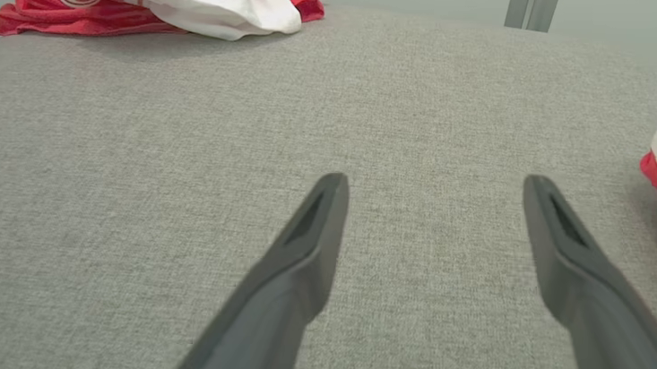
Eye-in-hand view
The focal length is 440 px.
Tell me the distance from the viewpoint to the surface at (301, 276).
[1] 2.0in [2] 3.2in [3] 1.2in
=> [2] 3.2in
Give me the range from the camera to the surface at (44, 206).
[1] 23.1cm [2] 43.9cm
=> [1] 23.1cm
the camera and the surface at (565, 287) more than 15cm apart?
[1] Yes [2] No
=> [2] No
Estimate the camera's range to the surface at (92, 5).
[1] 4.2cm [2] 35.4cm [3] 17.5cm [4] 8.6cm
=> [2] 35.4cm
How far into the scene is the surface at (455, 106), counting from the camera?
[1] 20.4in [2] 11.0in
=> [2] 11.0in
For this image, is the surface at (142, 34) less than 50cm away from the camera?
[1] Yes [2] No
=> [1] Yes
